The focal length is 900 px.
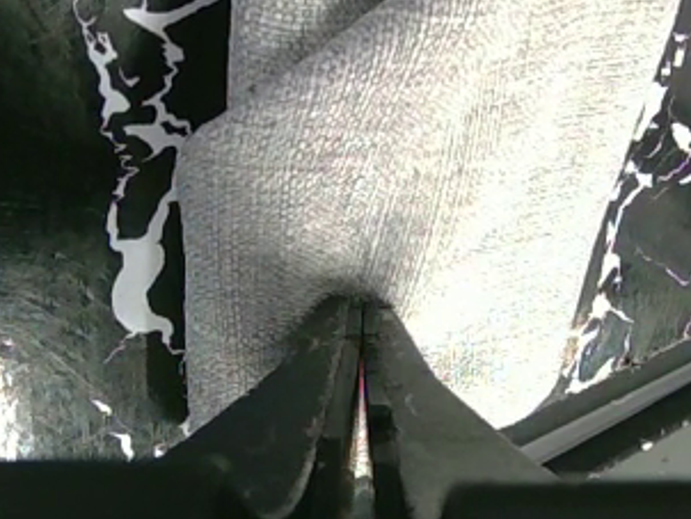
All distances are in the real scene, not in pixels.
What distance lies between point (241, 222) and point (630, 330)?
0.16m

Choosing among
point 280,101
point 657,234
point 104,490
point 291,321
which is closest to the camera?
point 104,490

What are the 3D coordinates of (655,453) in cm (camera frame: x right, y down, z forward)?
(10.8, 6.7, 31.1)

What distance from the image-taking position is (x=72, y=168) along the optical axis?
12.4 centimetres

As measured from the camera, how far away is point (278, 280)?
0.13 m

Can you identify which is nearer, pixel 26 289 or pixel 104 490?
pixel 104 490

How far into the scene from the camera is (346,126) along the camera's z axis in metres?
0.12

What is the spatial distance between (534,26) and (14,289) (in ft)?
0.27

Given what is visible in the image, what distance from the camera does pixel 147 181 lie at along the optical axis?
0.436ft

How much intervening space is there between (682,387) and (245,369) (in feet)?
0.76

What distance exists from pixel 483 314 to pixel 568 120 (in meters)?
0.04

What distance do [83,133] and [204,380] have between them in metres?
0.04

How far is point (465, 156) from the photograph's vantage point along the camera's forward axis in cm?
13.1

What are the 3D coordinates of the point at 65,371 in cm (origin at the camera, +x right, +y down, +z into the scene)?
(-4.4, 1.7, 14.3)

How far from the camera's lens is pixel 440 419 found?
9.5 centimetres

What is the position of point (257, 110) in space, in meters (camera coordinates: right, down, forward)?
(-0.011, -0.019, 0.112)

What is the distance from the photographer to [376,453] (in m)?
0.09

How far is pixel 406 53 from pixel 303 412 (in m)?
0.05

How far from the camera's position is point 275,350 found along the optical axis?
0.451 ft

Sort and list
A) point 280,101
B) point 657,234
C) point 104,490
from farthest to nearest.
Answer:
1. point 657,234
2. point 280,101
3. point 104,490

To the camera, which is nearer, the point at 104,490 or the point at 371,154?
the point at 104,490

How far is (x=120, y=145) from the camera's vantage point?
0.417 feet

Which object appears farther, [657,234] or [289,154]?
[657,234]
